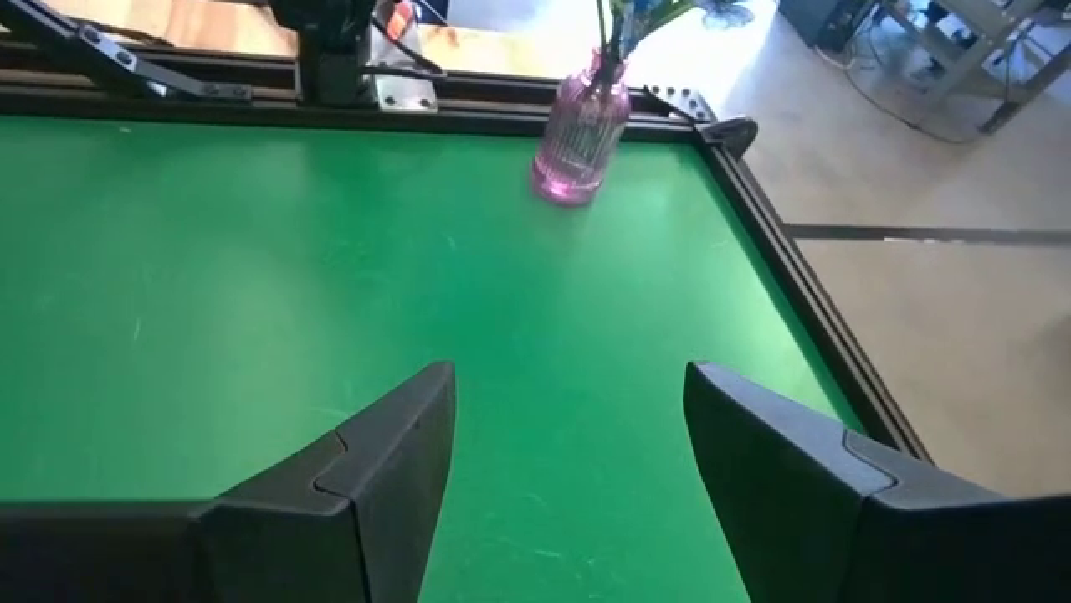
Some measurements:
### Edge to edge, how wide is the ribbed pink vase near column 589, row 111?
5.7 cm.

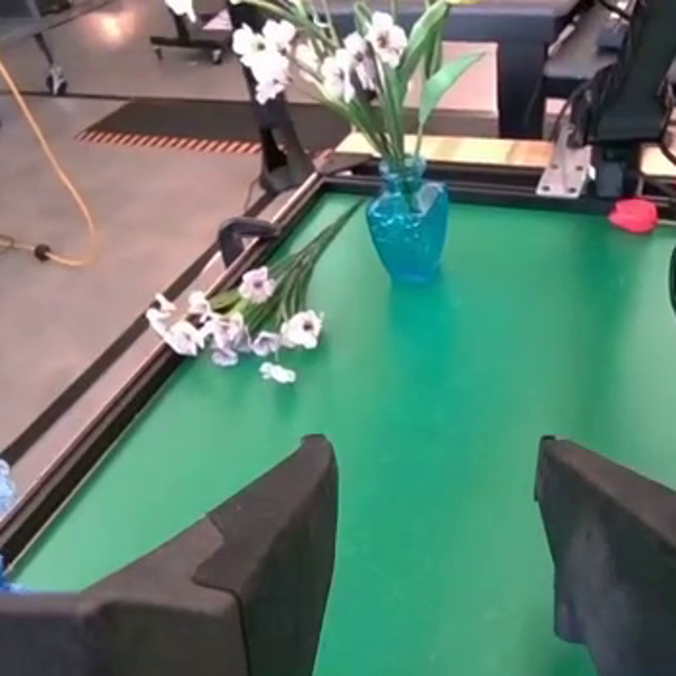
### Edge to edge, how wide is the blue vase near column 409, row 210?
8.1 cm.

